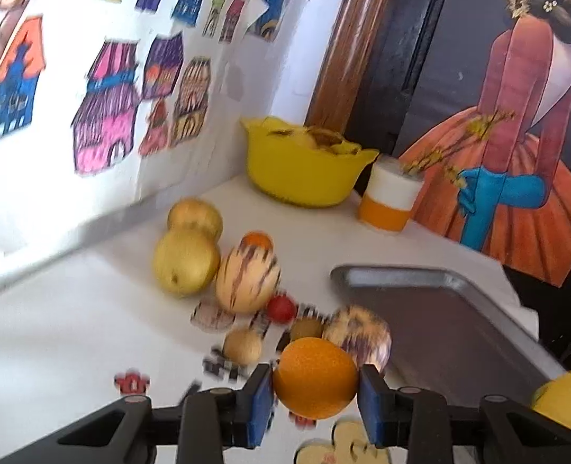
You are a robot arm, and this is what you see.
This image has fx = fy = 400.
**camera to the spot at pixel x=230, y=232 distance pls
Report lengths in inches. Format: JSON**
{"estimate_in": 17.6}

**How long would a straight line from the spot at pixel x=381, y=59 to the spot at pixel x=152, y=7 be? Report lengths in inches. Format: JSON**
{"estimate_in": 26.5}

**Distance of the spot at pixel x=381, y=59 from camera < 20 in? Format: JSON**
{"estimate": false}

**Relative to the camera, is the spot at pixel x=152, y=7 nearer than the spot at pixel x=6, y=275? Format: JSON**
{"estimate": false}

**please estimate depth for the spot at pixel x=284, y=266
Report lengths in inches. Format: JSON**
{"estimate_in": 15.9}

**Check whether the spot at pixel x=8, y=140 lies at a greater depth than the spot at pixel x=87, y=309. Format: JSON**
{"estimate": false}

**What's the 3D distance the spot at pixel x=230, y=232 to the spot at pixel x=284, y=266? Report lengths in inches. Format: JSON**
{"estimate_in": 3.3}

